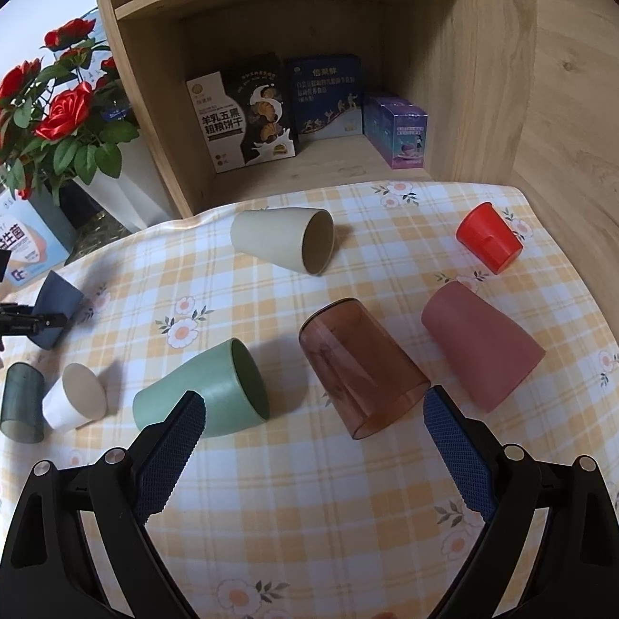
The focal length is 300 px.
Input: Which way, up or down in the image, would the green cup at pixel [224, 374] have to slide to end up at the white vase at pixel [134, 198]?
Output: Up.
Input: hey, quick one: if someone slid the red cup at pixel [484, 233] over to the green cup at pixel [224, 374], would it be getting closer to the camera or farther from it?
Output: Closer.
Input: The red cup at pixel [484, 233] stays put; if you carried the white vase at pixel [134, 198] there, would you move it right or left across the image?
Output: Right.
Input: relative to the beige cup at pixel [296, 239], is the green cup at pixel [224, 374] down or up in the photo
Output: Down.
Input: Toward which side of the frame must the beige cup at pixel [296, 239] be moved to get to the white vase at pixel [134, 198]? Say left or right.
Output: Left.
